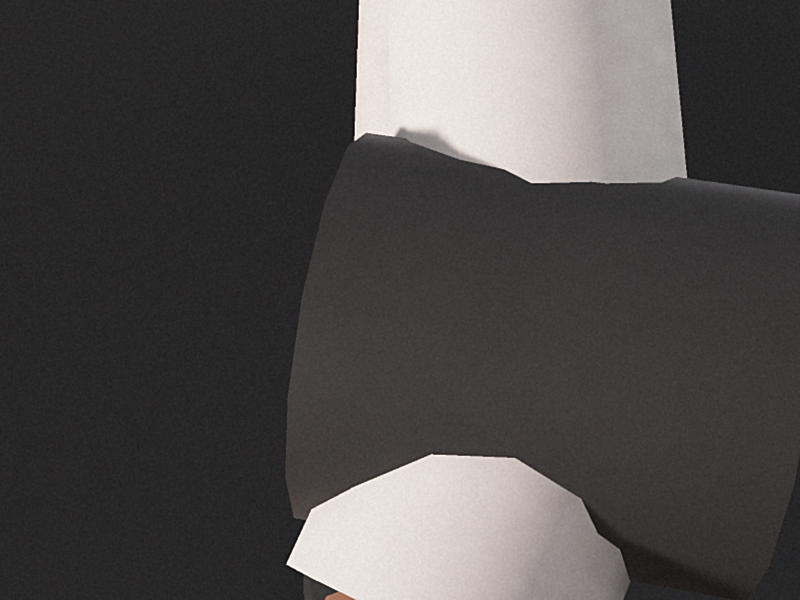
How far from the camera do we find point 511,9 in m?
0.283

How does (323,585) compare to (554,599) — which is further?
(323,585)

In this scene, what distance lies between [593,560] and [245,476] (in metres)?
0.614

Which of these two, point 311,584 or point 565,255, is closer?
point 565,255

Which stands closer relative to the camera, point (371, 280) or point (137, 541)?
point (371, 280)

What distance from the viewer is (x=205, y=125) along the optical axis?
1153mm

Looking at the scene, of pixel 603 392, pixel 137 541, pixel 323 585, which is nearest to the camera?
pixel 603 392

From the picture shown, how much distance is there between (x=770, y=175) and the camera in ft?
3.676

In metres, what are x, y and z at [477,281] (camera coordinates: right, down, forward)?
(0.016, -0.004, 0.253)

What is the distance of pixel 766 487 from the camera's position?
0.244 m

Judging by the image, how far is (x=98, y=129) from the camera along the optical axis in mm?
1144

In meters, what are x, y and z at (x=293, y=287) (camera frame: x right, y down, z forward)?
(-0.088, -0.010, 0.992)

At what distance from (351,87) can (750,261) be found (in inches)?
38.79

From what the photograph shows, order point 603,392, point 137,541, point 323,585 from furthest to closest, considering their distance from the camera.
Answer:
1. point 137,541
2. point 323,585
3. point 603,392

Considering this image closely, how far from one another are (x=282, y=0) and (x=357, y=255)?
44.31 inches

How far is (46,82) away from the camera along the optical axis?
119.9 centimetres

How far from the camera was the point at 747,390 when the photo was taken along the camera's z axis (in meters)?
0.242

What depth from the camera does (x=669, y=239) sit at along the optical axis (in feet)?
0.840

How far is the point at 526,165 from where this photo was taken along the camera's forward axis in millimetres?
271

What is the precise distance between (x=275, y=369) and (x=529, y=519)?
0.684m

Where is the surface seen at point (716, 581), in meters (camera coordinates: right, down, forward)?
(0.070, 0.062, 0.265)

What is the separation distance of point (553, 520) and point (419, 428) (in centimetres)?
3.4

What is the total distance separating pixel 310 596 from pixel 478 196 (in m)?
0.522
